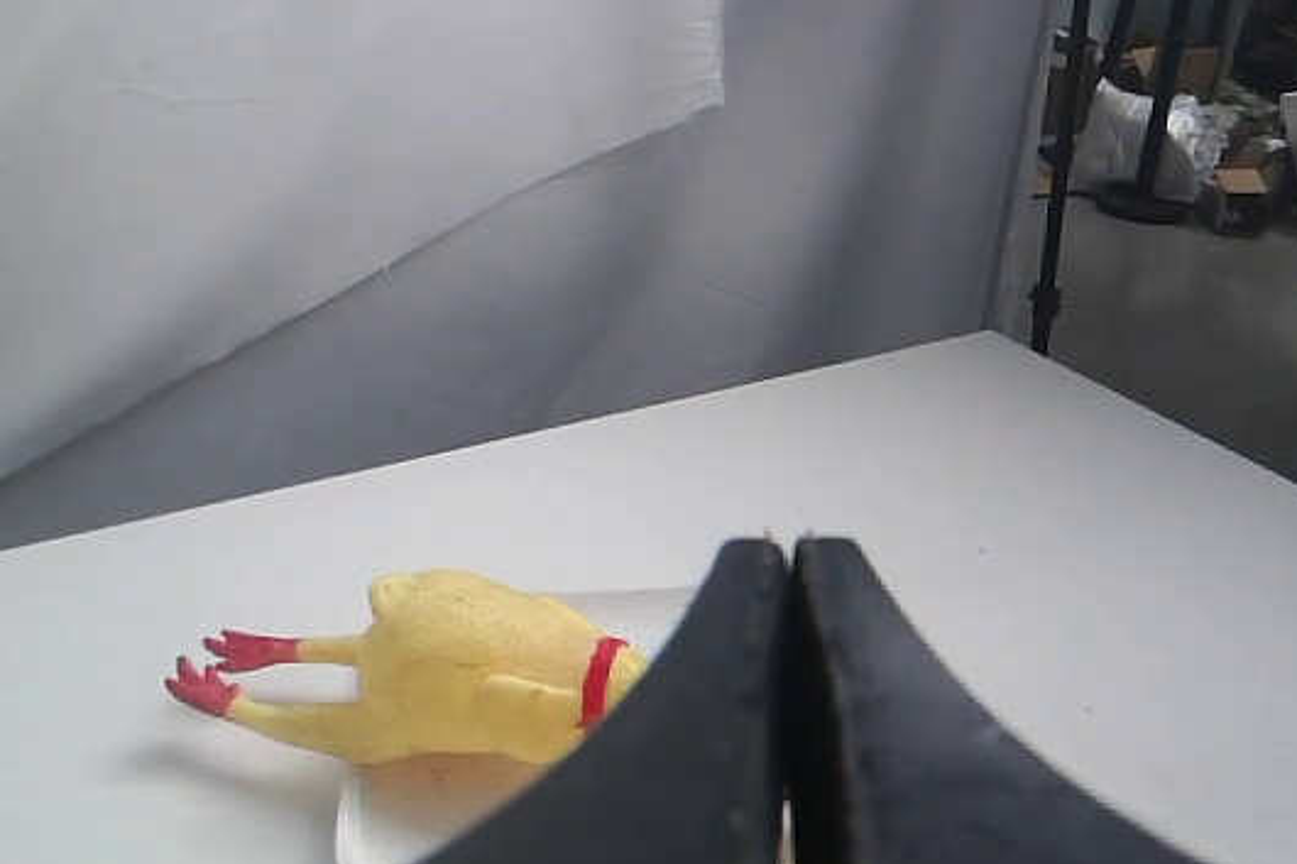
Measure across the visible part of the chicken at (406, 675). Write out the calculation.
Real size ≈ 8.1 cm
Endpoints: (406, 576), (406, 755)
Apparent size = 755 - 576 = 179 px
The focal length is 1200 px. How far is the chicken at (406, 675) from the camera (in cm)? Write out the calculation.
Distance from the camera = focal length × real size / apparent size = 1200 × 8.1 / 179 = 54.3 cm
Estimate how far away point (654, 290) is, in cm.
122.6
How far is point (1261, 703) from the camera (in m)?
0.70
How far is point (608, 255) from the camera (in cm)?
117.6
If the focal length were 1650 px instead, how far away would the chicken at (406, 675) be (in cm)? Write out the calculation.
Distance from the camera = focal length × real size / apparent size = 1650 × 8.1 / 179 = 74.7 cm
